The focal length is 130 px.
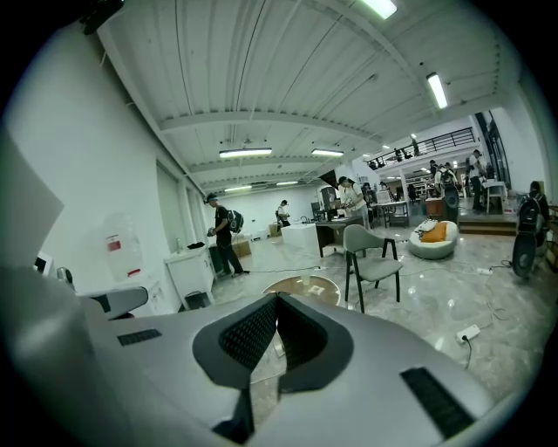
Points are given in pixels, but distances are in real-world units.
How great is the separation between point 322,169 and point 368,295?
5.147 metres

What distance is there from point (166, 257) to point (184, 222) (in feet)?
6.213

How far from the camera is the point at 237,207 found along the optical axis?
5.288 m

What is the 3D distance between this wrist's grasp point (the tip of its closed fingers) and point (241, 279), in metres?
2.597

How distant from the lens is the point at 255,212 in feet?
17.886

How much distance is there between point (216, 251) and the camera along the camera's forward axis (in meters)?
2.800

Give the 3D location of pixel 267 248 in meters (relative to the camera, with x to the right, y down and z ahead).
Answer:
(-0.387, 0.705, 4.634)

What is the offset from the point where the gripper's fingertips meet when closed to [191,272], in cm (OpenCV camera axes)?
(-121.4, 57.0, 151.3)

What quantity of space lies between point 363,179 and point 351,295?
5208 millimetres

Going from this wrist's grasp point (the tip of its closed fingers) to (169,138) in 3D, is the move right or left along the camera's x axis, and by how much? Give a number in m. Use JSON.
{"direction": "left", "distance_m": 2.045}

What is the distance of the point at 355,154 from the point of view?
420.0 cm

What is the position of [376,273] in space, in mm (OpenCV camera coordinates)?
(805, 371, 910)

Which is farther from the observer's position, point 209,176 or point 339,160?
point 339,160

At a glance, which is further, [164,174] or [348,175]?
[348,175]

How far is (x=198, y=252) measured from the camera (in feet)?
5.548

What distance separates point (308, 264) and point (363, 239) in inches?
55.91

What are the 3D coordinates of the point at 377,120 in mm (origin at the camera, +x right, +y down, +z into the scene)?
(2542, -2741, 2330)

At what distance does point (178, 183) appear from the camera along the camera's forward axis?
2.990m

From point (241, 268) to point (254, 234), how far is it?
2.816 metres

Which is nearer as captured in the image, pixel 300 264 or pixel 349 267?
pixel 349 267

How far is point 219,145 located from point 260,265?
2.980 meters

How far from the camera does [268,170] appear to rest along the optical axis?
4.925 meters

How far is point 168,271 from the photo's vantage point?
1507 mm

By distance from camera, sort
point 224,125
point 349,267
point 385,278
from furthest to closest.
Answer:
point 224,125 → point 385,278 → point 349,267

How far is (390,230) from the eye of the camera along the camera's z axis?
3300 mm

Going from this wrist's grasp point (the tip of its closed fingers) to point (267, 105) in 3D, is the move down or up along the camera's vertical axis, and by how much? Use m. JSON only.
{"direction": "up", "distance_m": 2.144}

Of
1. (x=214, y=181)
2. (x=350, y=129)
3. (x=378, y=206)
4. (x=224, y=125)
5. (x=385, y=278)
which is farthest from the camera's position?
(x=214, y=181)
